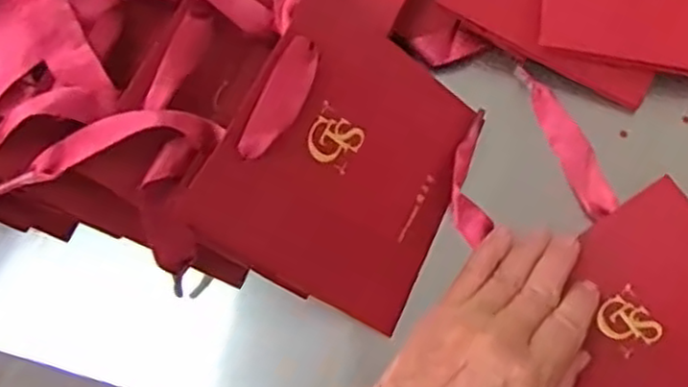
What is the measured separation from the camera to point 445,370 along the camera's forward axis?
0.333 metres

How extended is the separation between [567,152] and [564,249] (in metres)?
0.061

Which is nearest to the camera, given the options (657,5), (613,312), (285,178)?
(285,178)

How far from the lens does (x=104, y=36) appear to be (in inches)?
13.72

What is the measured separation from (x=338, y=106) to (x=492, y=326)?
5.17 inches

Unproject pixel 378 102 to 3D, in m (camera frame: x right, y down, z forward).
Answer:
(0.018, -0.048, 0.368)

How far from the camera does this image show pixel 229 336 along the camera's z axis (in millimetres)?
1277

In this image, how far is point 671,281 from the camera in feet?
1.231

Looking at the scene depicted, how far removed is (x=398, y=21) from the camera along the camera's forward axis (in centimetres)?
41.2

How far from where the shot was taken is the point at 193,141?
33.0cm

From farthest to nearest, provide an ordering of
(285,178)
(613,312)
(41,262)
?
(41,262)
(613,312)
(285,178)

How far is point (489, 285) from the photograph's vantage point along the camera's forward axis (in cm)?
35.9

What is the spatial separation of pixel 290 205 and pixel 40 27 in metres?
0.145

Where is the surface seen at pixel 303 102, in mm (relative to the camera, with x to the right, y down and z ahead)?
(-19, -44, 334)

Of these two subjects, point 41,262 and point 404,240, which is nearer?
point 404,240

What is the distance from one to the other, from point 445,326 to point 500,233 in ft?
0.226

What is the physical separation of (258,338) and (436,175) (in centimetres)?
100.1

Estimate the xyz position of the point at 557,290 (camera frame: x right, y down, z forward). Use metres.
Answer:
(0.111, 0.050, 0.360)

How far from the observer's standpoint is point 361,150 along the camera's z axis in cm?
36.2

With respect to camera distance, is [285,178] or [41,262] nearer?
[285,178]

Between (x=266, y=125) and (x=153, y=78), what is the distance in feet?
0.191

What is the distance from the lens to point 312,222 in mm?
354

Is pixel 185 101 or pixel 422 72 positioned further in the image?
pixel 422 72
